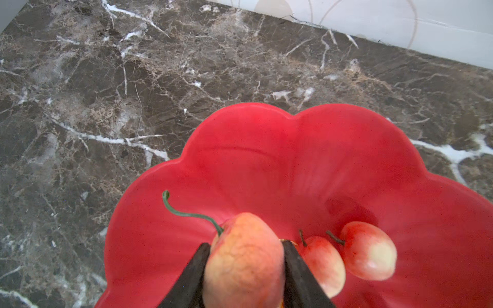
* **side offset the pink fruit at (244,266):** Left by 0.1 cm.
